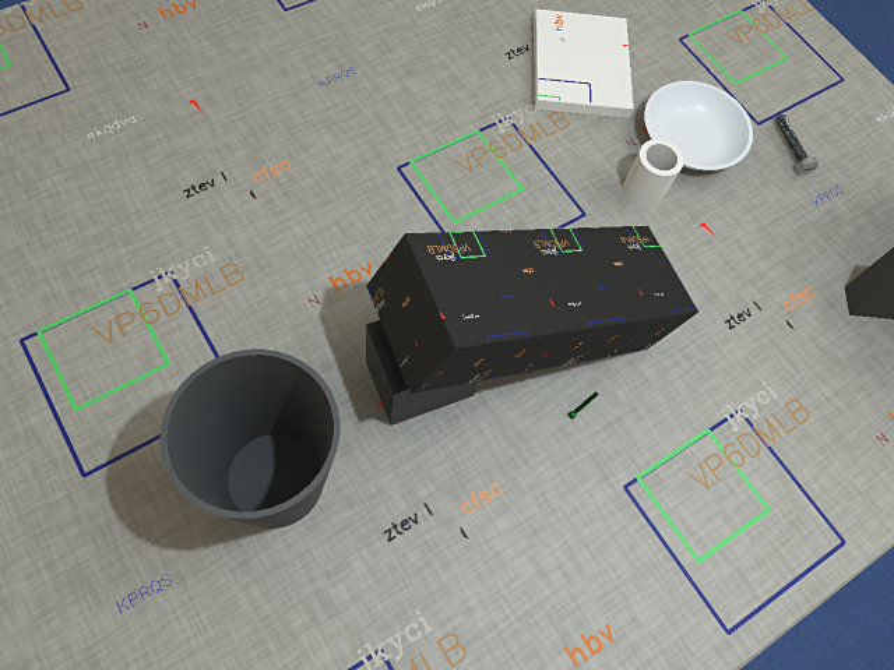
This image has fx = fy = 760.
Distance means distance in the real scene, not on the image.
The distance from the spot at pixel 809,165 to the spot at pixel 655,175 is 136 mm.
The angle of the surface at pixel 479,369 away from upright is 0 deg.
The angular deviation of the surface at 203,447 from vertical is 7 deg.
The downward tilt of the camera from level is 65 deg.
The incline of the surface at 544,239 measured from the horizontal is 25 deg.
